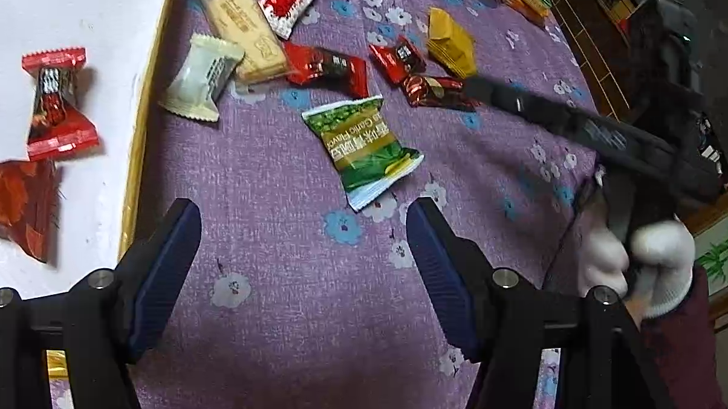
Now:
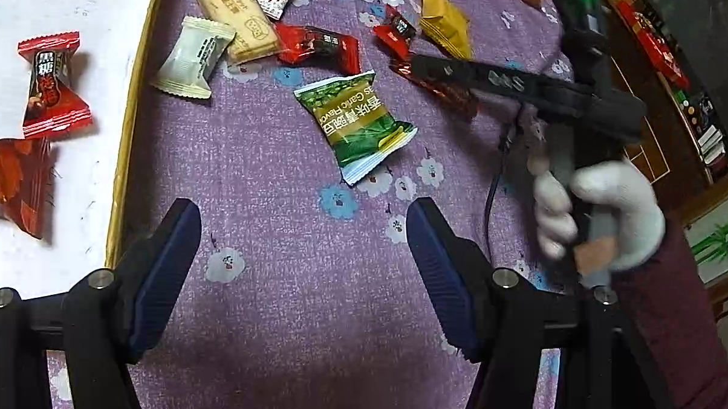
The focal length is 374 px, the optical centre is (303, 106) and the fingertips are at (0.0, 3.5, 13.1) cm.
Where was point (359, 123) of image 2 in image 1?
[366, 149]
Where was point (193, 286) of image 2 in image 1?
[198, 308]
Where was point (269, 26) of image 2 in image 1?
[278, 46]
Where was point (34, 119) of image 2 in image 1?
[39, 138]
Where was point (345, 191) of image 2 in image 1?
[350, 217]
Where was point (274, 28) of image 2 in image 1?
[283, 48]
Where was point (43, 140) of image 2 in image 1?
[48, 161]
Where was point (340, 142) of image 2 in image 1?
[347, 168]
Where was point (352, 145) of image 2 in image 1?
[359, 171]
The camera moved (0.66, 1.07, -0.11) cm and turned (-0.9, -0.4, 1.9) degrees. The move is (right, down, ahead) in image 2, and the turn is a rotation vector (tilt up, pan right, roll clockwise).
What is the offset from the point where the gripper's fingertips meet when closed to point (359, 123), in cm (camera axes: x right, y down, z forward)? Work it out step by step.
In image 1: (366, 149)
Lens distortion: small
Corrected for the turn = (366, 149) rotated by (0.9, 0.4, -1.9) degrees = (370, 141)
Disparity in y = 141 - 123 = 18 px
Pixels from centre = 141 - 106 = 35 px
Depth = (focal length · move down - pixels from centre · move ahead) / disparity = (374 · 1.07 - 35 · (-0.11)) / 18 = (400.18 - (-3.85)) / 18 = 404.03 / 18 = 22.4 cm
Right of the camera = (x - centre x) · depth / focal length = (359 - 303) · 22.4 / 374 = 3.4 cm
Down from the camera = (y - centre y) · depth / focal length = (123 - 106) · 22.4 / 374 = 1.0 cm
Offset = (right, down, depth) - fingertips = (3.4, 1.0, 22.4) - (0.0, 3.5, 13.1) = (3.4, -2.5, 9.3) cm
If I closed now, would that point be between the fingertips? no
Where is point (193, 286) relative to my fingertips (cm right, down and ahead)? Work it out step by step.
In image 1: (198, 308)
Lens distortion: too large to triangulate
Depth by eye ≈ 14.7 cm
Right of the camera ≈ -4.9 cm
Down from the camera ≈ 8.0 cm
Offset = (right, down, depth) - fingertips = (-4.9, 8.0, 14.7) - (0.0, 3.5, 13.1) = (-4.9, 4.5, 1.6) cm
If I closed now, would that point be between the fingertips? no
